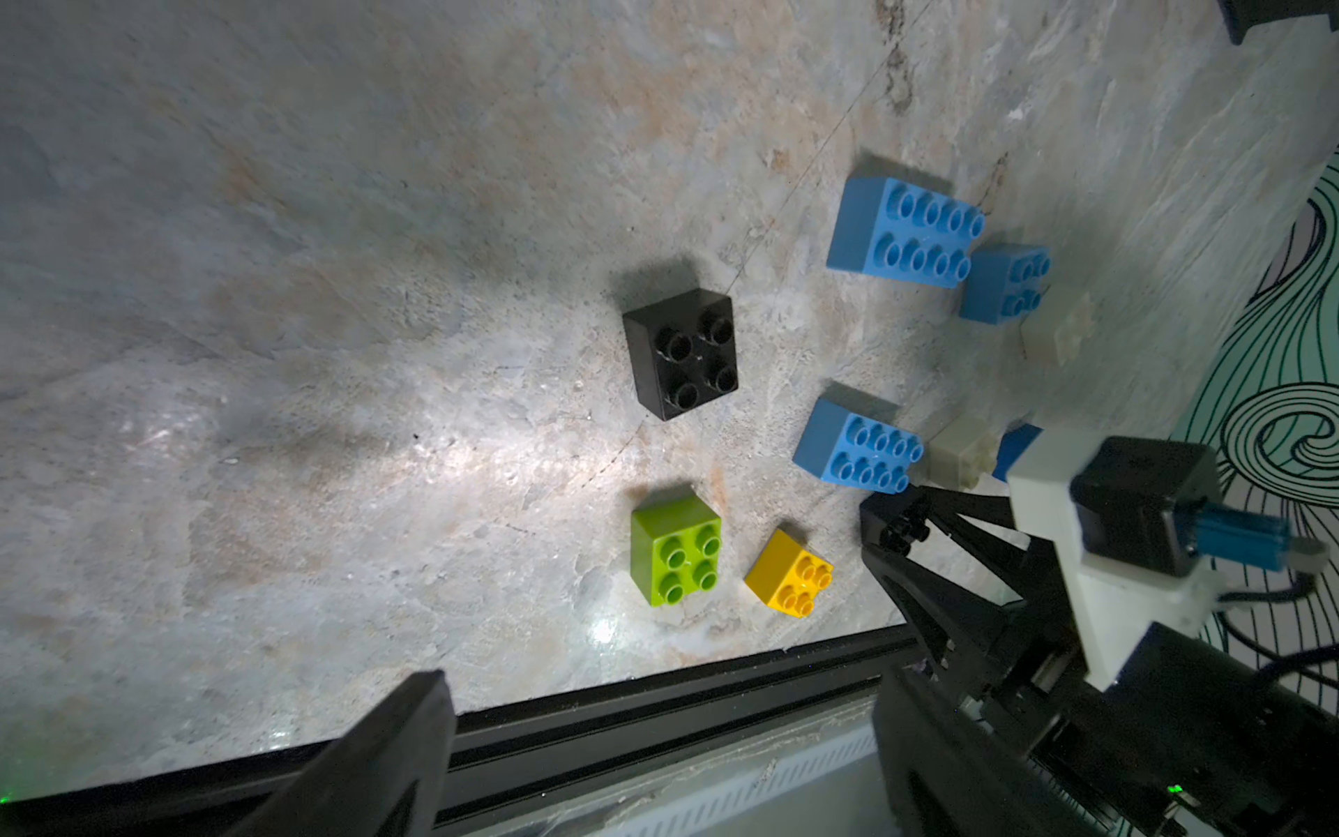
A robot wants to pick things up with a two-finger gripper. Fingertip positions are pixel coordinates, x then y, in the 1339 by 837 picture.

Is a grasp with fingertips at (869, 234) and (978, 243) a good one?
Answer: No

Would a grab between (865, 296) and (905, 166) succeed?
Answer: Yes

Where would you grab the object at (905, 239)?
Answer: [[877, 305], [916, 160]]

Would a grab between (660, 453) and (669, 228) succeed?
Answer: Yes

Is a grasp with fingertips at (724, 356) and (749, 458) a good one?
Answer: No

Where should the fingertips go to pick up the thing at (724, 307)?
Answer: [[566, 361], [762, 331]]

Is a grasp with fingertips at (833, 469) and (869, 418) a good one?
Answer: No

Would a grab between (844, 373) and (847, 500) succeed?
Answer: Yes

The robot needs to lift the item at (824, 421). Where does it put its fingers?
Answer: [[830, 495], [876, 393]]

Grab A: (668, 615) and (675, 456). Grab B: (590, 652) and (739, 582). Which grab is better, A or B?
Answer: A

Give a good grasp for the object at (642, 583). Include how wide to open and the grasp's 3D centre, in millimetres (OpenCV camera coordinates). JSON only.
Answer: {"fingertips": [[619, 610], [719, 476]], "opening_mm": 67, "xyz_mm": [3, 46, 197]}

